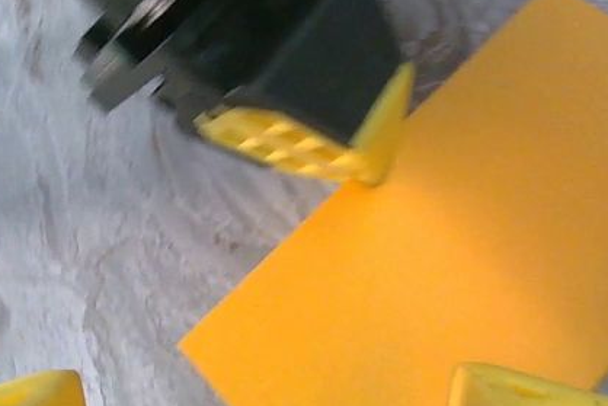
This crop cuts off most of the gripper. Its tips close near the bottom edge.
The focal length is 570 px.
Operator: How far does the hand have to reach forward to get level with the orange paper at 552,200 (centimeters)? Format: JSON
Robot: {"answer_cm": 10.5}
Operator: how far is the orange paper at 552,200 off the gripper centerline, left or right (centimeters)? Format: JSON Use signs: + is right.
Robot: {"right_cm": 10.1}
